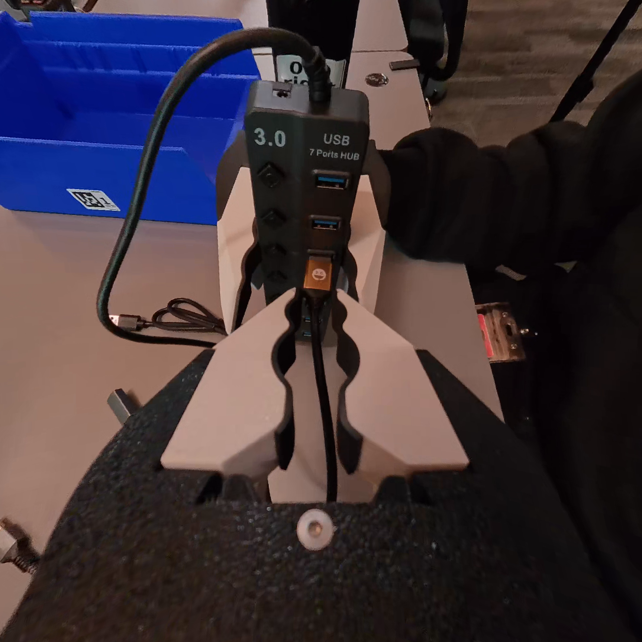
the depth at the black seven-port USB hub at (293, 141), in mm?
I'd say 108 mm.
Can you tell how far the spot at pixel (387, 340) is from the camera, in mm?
Roughly 101 mm from the viewpoint.
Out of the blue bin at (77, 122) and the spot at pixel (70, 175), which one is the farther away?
It's the blue bin at (77, 122).
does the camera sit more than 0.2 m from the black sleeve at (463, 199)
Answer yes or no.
Yes
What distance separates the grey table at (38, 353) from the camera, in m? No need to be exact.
0.28 m or so.
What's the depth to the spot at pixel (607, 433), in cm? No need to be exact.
Estimated at 24 cm.
